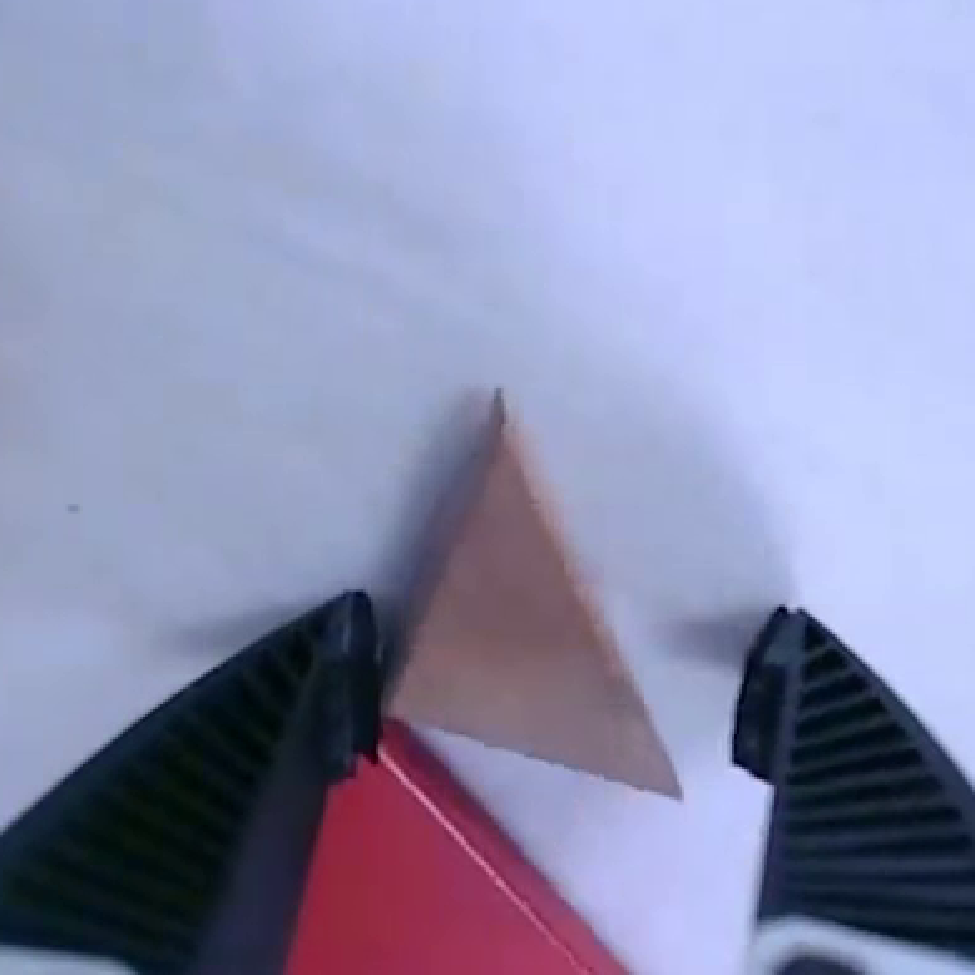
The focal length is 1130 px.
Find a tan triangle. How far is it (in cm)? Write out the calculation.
Location: (517, 600)
Endpoints: (387, 687), (590, 594)
Size in pixels = √((590 − 387)² + (687 − 594)²) = 223 px
Physical size ≈ 2.5 cm
Distance from the camera = focal length × physical size ÷ size in pixels = 1130 × 2.5 ÷ 223 = 12.7 cm
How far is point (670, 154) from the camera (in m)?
0.107
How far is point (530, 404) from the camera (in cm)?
11.6
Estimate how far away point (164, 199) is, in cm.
10.8
